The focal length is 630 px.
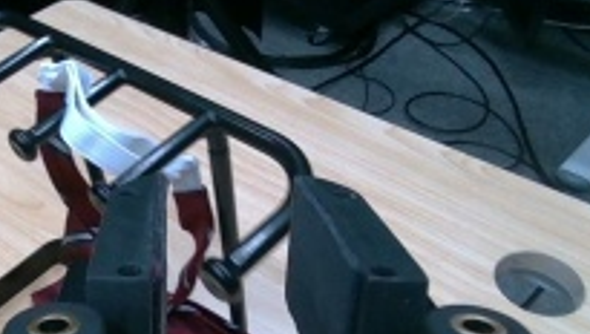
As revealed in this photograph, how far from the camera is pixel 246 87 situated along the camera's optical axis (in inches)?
21.83

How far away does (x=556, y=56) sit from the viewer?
180.0 centimetres

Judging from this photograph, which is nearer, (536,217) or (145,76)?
(145,76)

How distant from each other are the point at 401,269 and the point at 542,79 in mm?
1757

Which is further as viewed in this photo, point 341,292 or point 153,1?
point 153,1

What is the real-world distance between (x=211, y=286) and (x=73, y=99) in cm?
8.2

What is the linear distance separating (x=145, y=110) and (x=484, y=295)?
0.30m

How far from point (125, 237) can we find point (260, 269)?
324mm

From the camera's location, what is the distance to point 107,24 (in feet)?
2.08

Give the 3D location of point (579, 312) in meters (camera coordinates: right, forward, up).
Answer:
(0.161, 0.392, -0.085)

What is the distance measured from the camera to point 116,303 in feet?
0.24

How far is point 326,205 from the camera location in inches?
3.74

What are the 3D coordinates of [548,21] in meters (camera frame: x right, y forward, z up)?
(0.686, 1.926, 0.400)

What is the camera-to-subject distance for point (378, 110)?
5.245ft

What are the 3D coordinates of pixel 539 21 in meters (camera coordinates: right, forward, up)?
(0.529, 1.534, 0.319)

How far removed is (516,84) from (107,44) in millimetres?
1307

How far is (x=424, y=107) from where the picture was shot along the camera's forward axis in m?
1.62

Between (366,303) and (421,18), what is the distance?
1.93 metres

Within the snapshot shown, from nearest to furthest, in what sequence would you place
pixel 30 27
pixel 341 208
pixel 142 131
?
1. pixel 341 208
2. pixel 30 27
3. pixel 142 131

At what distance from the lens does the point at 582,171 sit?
1404 mm

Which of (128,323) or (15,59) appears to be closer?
(128,323)

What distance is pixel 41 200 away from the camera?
1.449 feet

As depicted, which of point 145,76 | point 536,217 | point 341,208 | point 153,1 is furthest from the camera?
point 153,1
